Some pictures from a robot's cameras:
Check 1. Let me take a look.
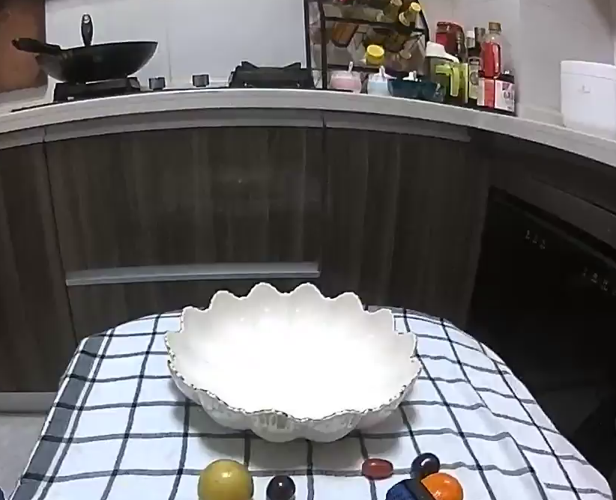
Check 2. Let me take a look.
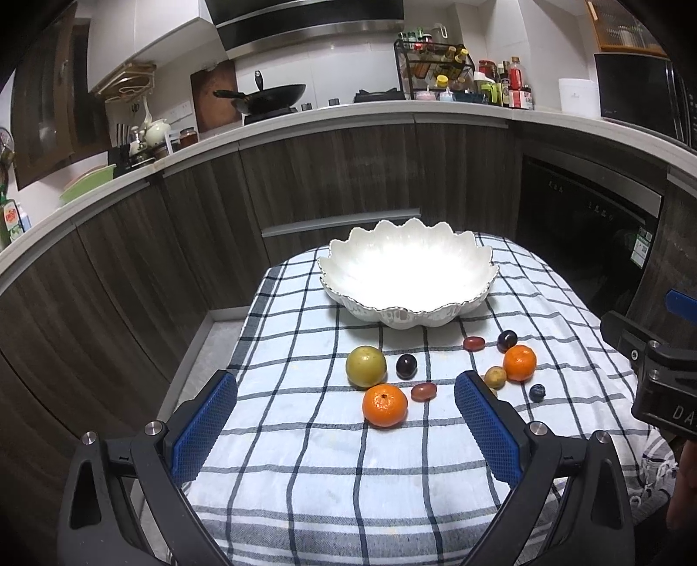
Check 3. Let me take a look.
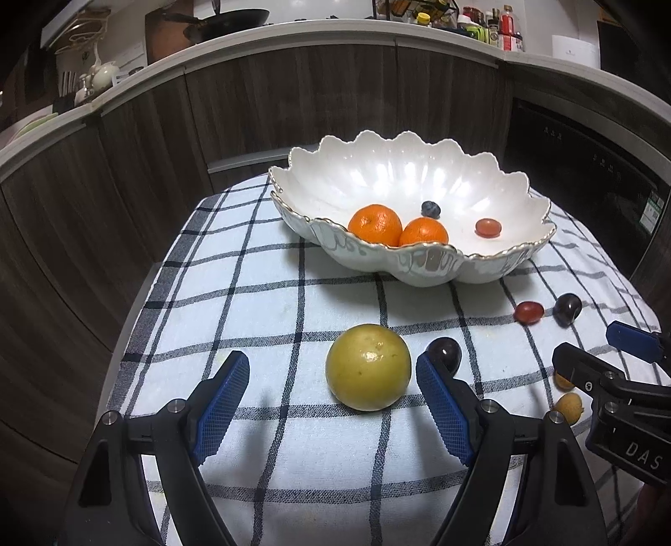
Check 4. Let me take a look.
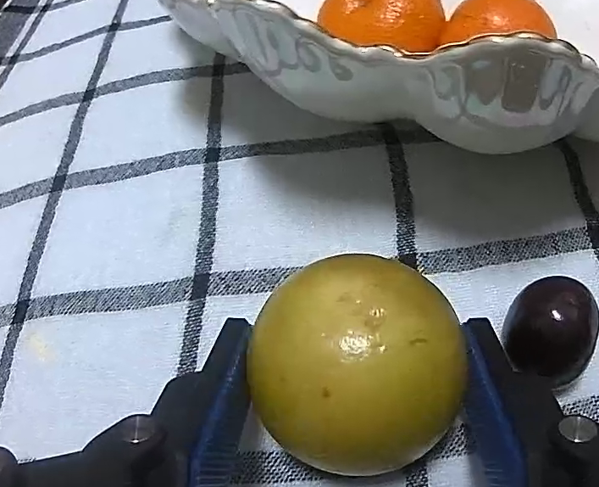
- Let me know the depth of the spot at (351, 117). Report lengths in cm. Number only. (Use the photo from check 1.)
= 97
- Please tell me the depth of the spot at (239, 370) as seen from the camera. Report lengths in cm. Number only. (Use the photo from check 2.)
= 34
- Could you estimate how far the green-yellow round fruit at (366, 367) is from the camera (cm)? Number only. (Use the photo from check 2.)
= 28
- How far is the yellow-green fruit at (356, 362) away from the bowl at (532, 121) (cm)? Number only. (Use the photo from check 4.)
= 7
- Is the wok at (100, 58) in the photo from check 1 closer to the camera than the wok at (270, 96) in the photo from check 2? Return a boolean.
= False
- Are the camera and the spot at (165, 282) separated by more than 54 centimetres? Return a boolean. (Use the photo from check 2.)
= True
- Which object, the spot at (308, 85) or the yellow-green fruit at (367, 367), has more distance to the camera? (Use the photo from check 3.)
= spot at (308, 85)
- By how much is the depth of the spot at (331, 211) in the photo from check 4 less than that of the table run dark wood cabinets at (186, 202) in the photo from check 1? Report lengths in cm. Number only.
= 79
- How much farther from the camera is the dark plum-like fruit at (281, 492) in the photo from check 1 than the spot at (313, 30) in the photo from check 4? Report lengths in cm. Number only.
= 24
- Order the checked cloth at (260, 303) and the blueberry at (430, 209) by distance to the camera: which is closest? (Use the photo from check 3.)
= checked cloth
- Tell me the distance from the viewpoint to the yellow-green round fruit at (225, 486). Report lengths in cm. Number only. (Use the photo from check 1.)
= 32
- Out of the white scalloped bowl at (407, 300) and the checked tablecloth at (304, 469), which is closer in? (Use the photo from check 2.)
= checked tablecloth
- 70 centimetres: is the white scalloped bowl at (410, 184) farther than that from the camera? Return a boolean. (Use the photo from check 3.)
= False
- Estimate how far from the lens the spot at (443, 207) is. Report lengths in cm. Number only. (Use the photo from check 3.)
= 28
